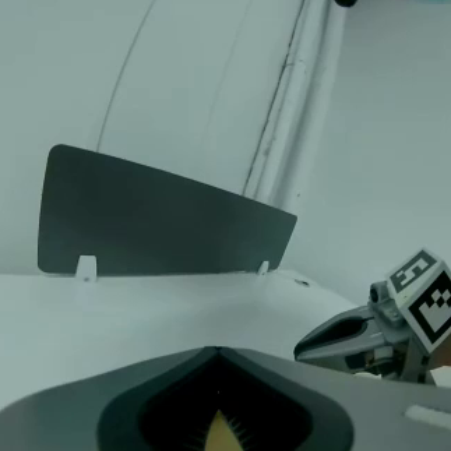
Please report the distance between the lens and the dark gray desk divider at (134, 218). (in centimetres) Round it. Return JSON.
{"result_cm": 40}
